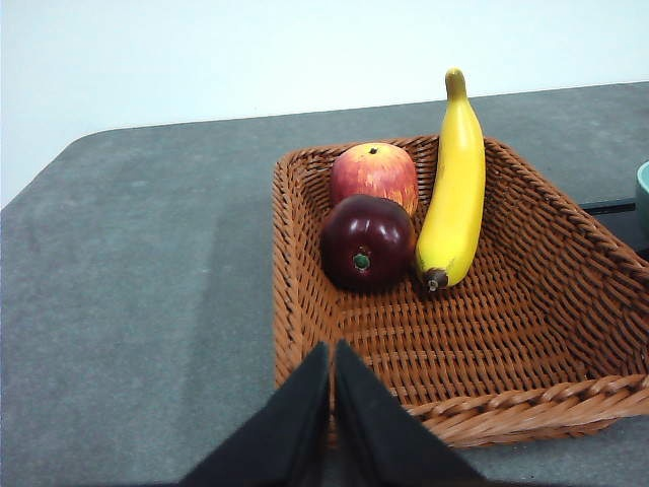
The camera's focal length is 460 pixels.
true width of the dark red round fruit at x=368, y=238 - 6.0 cm.
